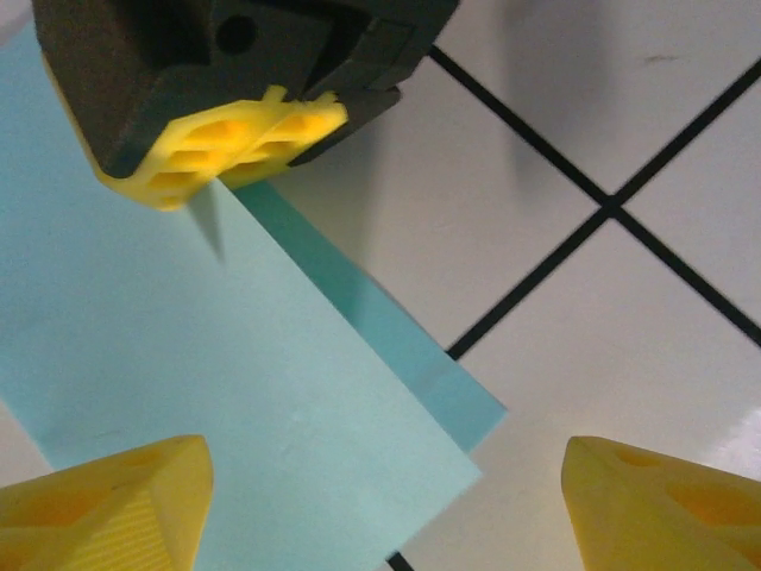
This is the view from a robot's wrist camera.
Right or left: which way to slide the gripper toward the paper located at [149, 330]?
left
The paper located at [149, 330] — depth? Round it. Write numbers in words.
five inches
